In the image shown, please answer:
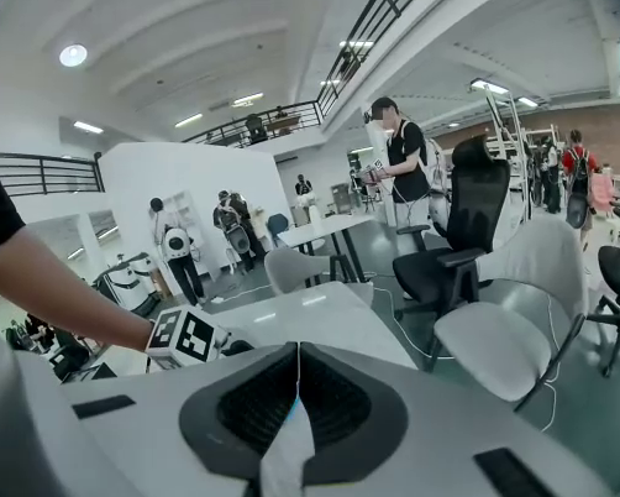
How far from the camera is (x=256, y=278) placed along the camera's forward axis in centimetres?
307.5

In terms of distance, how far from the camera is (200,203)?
11.540 ft

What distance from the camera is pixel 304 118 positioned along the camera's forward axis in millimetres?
5306

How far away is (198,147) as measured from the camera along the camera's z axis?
3236 millimetres

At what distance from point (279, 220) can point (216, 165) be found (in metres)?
1.78

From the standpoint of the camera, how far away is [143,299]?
2797 mm

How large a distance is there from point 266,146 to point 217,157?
1849 mm

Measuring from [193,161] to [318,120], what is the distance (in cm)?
399.9

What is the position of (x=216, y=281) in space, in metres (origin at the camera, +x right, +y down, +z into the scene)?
(-1.900, 0.669, 3.510)

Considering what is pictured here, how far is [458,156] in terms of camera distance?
904mm

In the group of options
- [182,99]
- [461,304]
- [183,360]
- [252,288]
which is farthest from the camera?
[182,99]

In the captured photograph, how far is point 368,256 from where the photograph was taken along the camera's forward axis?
107.03 inches

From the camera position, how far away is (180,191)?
10.943ft

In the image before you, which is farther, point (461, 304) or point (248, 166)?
point (248, 166)

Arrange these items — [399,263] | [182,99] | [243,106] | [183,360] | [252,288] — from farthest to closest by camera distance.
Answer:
[243,106] → [182,99] → [252,288] → [399,263] → [183,360]

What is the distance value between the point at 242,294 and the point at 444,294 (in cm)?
252.7

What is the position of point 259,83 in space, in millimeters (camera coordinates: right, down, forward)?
(-1868, -6525, 5810)

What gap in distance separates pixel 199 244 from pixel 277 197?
6.479 feet

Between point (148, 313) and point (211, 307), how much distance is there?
1699 millimetres

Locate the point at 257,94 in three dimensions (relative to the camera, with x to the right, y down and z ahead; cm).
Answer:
(-208.6, -642.1, 631.3)

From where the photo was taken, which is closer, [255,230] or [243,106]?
[255,230]

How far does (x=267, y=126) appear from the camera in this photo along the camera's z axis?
16.388 feet

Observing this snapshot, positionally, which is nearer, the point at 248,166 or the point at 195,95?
the point at 248,166
